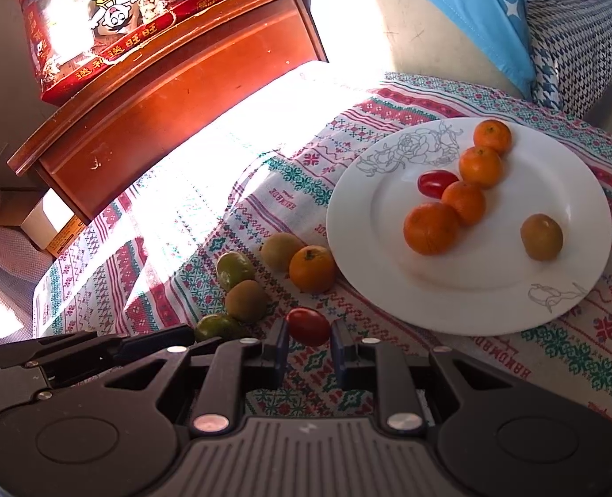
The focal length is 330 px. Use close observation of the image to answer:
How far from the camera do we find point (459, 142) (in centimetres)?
24.5

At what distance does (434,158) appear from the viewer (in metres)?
0.247

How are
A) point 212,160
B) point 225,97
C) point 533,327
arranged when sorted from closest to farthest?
point 533,327 < point 212,160 < point 225,97

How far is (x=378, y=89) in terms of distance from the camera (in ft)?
1.147

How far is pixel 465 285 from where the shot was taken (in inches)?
6.63

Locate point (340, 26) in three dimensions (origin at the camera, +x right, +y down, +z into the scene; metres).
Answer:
(0.050, -0.323, 0.399)

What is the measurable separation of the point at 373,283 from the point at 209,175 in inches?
9.55

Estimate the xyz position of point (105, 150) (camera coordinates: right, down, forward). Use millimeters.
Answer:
(-267, -130, 366)

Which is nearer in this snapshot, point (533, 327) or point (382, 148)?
point (533, 327)

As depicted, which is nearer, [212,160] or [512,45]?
[512,45]

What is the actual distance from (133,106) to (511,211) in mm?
430

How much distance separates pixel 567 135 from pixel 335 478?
0.308 meters

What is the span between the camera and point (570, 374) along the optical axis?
11.7 cm

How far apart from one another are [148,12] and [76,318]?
50.9 centimetres

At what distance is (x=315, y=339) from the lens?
0.431ft

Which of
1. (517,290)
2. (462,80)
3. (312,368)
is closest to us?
(517,290)

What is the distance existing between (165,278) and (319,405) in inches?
7.11

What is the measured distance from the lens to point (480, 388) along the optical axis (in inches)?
2.79

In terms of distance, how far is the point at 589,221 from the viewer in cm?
14.9

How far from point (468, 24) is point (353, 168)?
19.8 centimetres

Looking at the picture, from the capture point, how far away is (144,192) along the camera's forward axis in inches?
15.35

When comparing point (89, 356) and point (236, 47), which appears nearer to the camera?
point (89, 356)

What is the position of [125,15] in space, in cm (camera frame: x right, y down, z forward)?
(-31.7, -40.9, 40.4)
